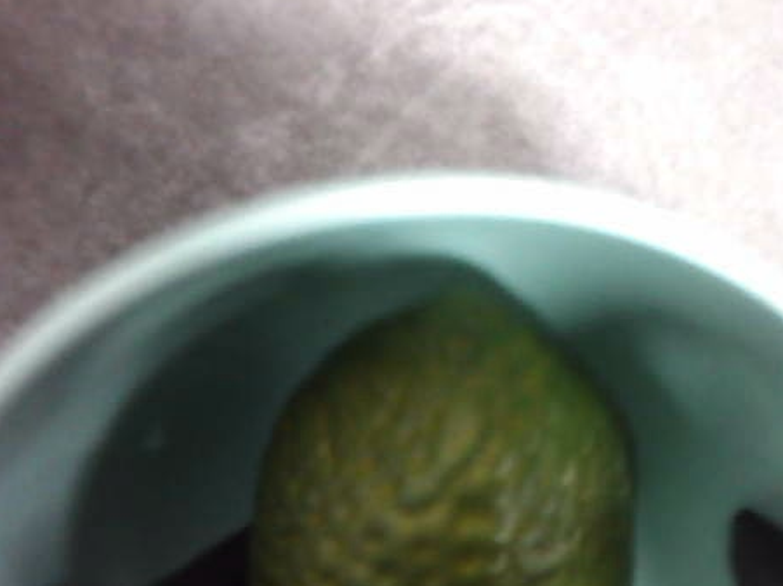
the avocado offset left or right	0.8 centimetres to the left.
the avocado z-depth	8.5 centimetres.
